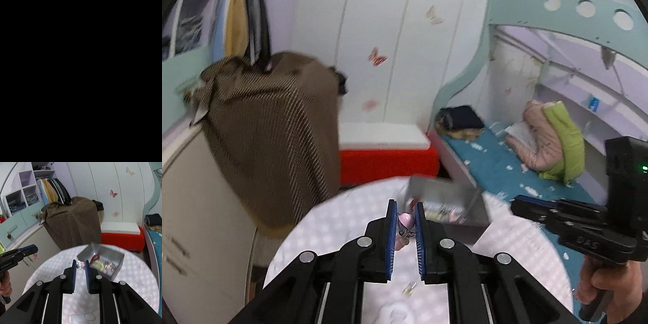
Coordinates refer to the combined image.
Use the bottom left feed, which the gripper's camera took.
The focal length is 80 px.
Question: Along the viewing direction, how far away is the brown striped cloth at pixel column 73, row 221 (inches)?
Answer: It's roughly 25.5 inches from the lens.

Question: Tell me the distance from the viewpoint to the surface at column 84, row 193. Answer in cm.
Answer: Depth: 111.5 centimetres.

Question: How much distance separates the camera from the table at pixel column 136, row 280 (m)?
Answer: 0.188 metres.

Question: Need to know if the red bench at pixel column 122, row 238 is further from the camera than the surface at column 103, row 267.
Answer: Yes

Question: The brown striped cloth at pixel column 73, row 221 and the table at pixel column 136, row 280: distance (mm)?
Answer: ~612 millimetres

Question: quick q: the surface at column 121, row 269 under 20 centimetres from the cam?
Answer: No

